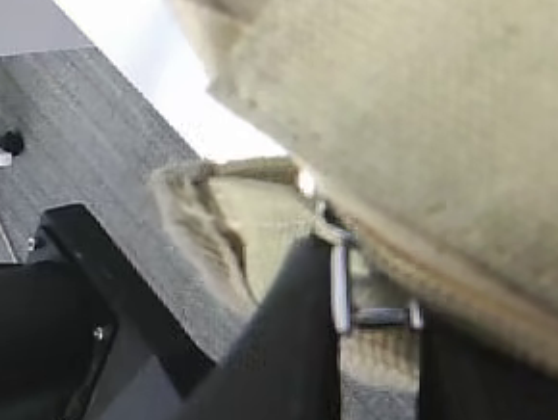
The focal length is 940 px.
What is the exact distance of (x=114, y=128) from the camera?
6.108 feet

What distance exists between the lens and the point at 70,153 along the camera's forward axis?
201.3cm

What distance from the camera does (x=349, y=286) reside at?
0.10m

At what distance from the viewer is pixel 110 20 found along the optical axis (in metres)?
0.49

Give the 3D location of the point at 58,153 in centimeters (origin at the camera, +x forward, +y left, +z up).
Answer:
(204.5, 45.6, 12.2)

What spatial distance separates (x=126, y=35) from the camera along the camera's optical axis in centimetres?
48.5

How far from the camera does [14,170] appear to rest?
7.201ft

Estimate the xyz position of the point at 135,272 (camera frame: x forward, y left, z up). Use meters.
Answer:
(0.513, 0.074, -0.032)

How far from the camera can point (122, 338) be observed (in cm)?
49.8

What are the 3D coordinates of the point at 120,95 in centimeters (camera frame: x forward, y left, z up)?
(181.6, 29.7, 21.7)

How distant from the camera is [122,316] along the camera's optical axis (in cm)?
49.4

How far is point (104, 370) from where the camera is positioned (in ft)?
1.68
